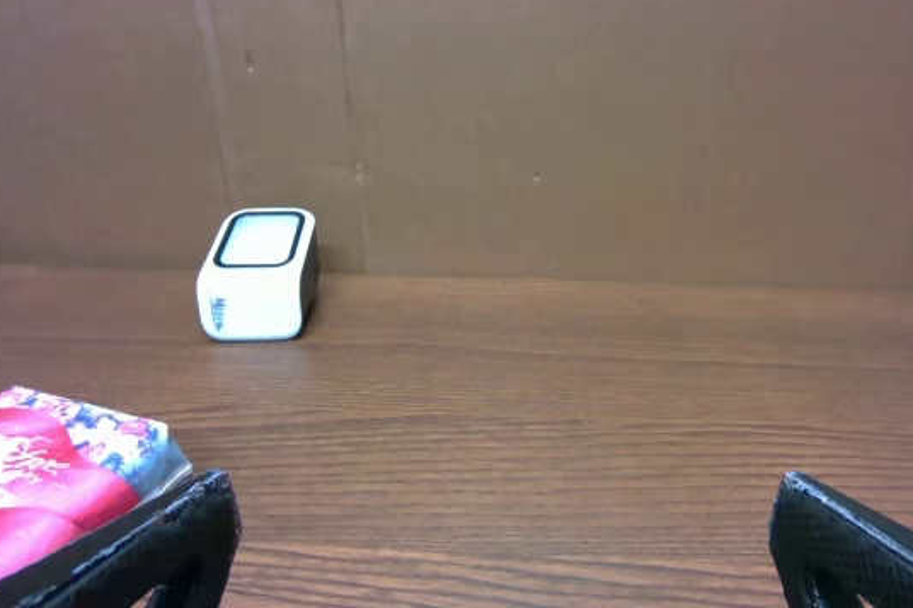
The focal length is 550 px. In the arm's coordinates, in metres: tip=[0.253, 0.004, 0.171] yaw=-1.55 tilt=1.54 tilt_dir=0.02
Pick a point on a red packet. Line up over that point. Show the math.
Red packet: pixel (46, 464)
Where the gripper would land: below the picture
Gap right in the picture ≈ -0.224 m
Gap up in the picture ≈ 0.136 m
Picture right, in the arm's axes = (cos(yaw), sin(yaw)) = (cos(-1.55), sin(-1.55)) = (0.021, -1.000)
Picture up, in the arm's axes = (-sin(yaw), cos(yaw)) = (1.000, 0.021)
Move = gap right × picture right + gap up × picture up = -0.224 × (0.021, -1.000) + 0.136 × (1.000, 0.021) = (0.131, 0.227) m
Target = tip + move = (0.253, 0.004) + (0.131, 0.227) = (0.384, 0.231) m
Distance to move = √(0.131² + 0.227²) = 0.262 m
Lined up already (within 0.02 m)? 0.262 ≥ 0.02, so no
